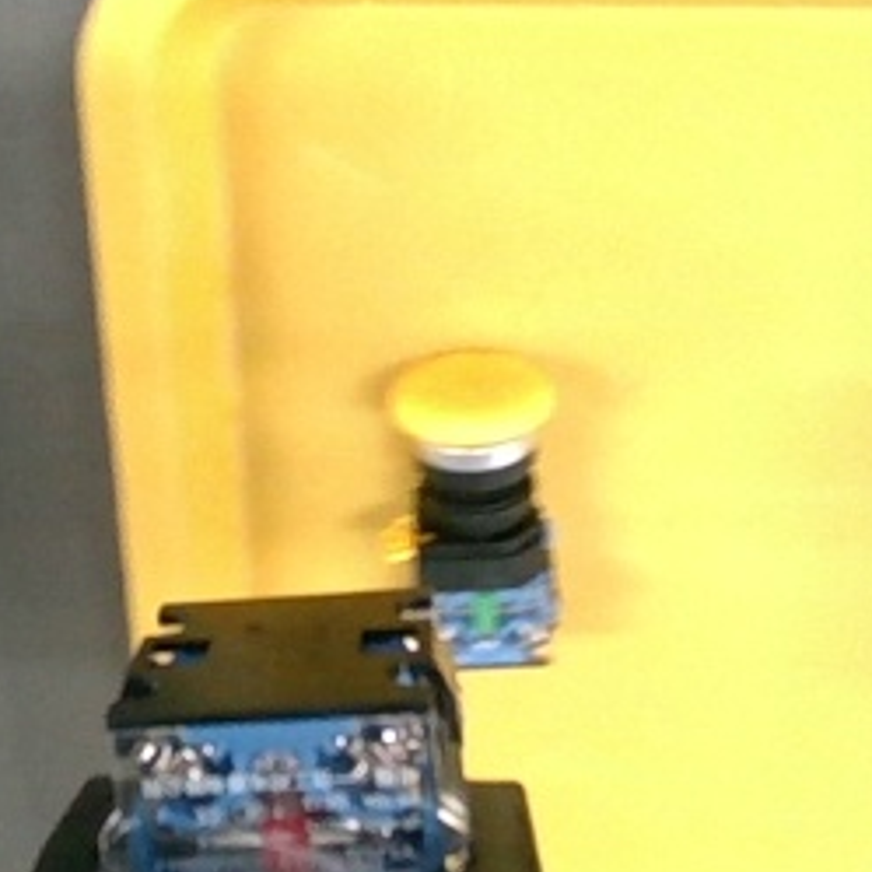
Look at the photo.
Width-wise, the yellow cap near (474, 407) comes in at 38 millimetres.
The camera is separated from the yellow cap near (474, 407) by 316 millimetres.
